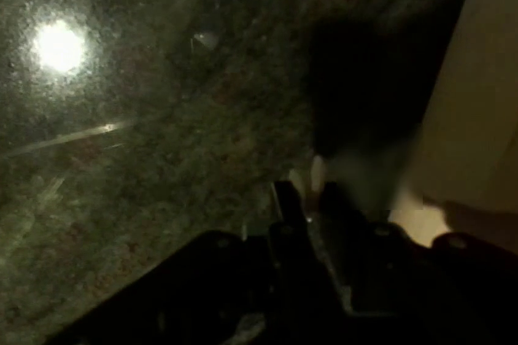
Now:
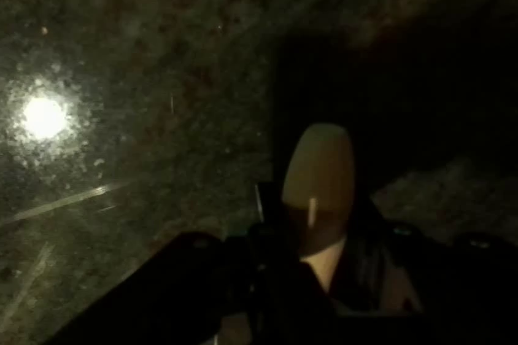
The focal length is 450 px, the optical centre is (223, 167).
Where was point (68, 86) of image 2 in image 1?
out of view
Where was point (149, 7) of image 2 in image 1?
out of view
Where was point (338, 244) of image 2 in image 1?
moved
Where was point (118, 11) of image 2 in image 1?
out of view
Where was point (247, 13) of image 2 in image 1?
out of view
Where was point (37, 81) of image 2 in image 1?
out of view
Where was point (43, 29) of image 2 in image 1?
out of view
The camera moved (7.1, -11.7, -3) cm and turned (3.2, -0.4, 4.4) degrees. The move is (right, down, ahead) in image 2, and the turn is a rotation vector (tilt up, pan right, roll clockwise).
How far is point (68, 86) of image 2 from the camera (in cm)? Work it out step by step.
In image 1: out of view, so can't triangulate
Estimated depth ≈ 16.6 cm
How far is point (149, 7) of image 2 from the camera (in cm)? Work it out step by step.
In image 1: out of view, so can't triangulate
Estimated depth ≈ 15.4 cm
